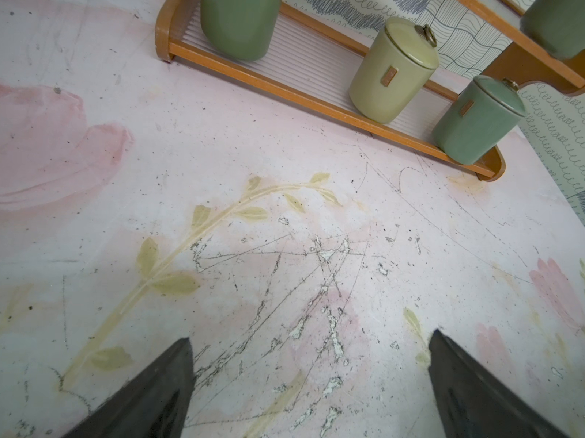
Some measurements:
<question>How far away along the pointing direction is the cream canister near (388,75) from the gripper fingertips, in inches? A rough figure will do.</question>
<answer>about 10 inches</answer>
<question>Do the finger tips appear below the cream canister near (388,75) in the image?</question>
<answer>yes</answer>
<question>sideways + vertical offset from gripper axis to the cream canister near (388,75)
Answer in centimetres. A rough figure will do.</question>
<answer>right 9 centimetres and up 9 centimetres</answer>
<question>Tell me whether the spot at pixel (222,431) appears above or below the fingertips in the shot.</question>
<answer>below</answer>
